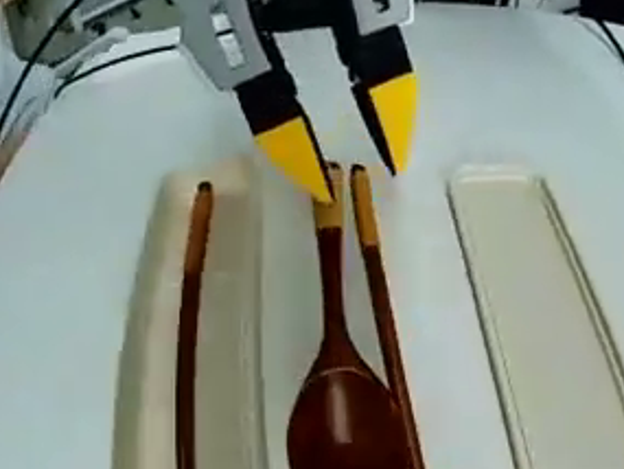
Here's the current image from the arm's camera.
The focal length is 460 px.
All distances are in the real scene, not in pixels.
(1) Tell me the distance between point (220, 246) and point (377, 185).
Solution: 8.7 centimeters.
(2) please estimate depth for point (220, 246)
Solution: 22.3 centimeters.
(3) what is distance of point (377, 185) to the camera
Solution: 24.4 centimeters.
